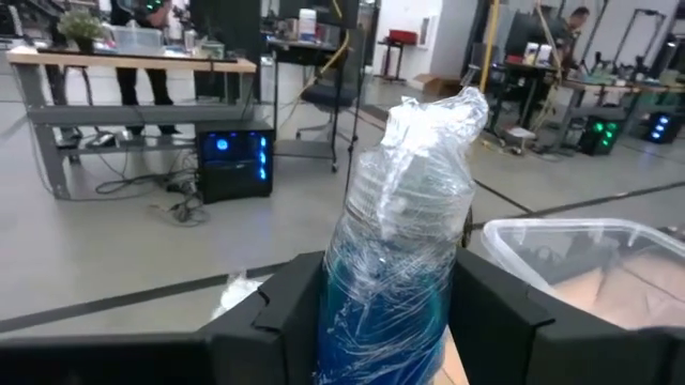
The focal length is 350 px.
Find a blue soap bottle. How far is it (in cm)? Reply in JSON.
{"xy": [401, 252], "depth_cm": 7.8}
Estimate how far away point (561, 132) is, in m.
4.248
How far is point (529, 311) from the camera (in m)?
0.063
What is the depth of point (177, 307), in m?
1.429
